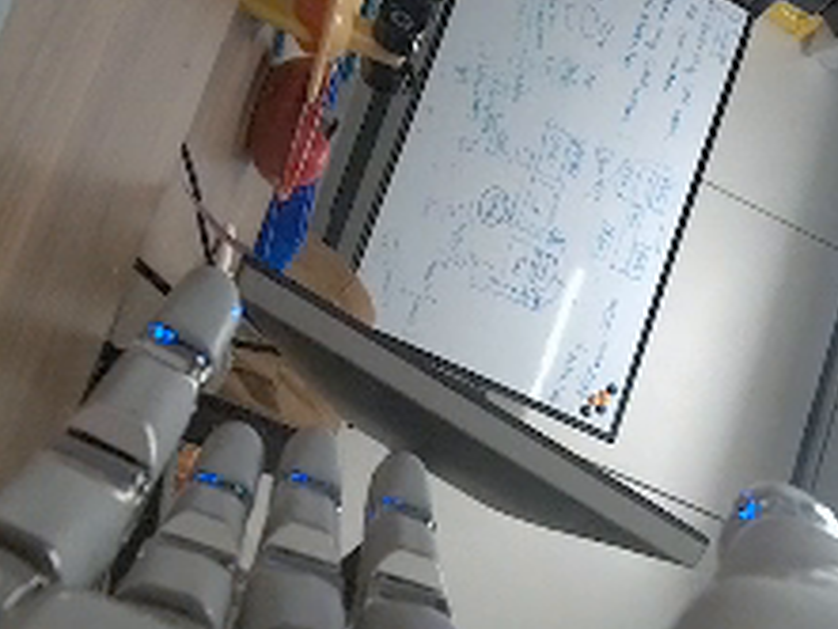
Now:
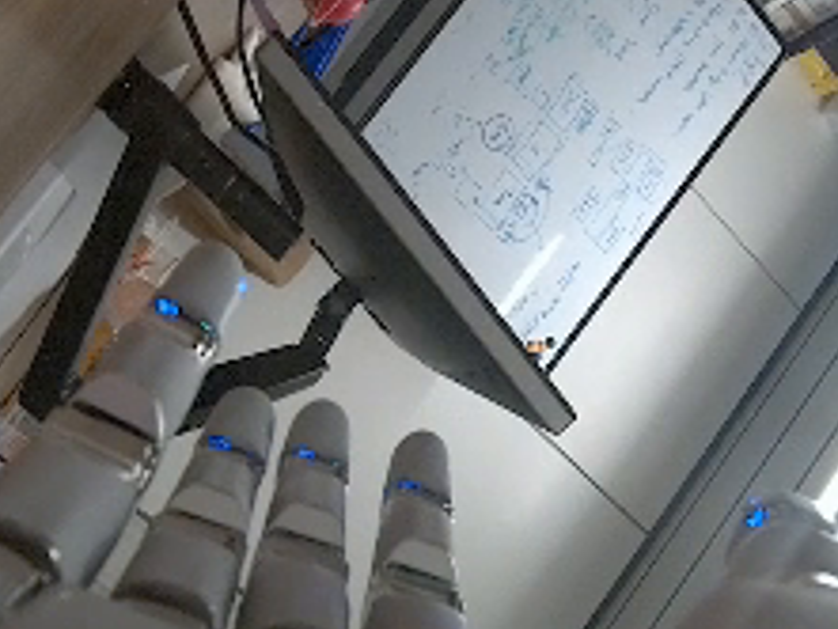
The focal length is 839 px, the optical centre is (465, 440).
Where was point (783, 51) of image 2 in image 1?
[749, 13]
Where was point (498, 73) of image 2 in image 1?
[477, 150]
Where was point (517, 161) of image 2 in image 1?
[521, 225]
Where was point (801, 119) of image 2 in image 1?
[790, 69]
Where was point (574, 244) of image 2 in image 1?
[604, 283]
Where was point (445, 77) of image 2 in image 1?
[426, 175]
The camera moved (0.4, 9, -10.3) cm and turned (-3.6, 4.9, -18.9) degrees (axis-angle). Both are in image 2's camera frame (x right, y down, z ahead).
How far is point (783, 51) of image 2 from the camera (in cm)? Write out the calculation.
In image 1: (749, 13)
Lens distortion: small, but non-square pixels can throw off triangulation
Estimated depth ~ 235.0 cm
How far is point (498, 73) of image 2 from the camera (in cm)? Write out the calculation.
In image 1: (477, 150)
Lens distortion: small, but non-square pixels can throw off triangulation
Estimated depth ~ 212.5 cm
